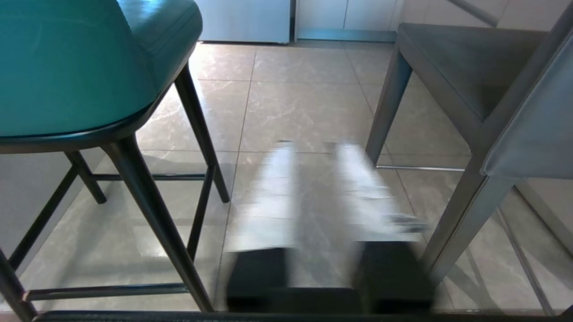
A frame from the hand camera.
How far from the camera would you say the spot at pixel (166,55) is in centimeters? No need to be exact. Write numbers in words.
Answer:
Thirty-nine centimetres.
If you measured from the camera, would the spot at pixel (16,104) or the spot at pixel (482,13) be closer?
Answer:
The spot at pixel (16,104).
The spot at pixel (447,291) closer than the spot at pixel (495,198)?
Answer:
No.
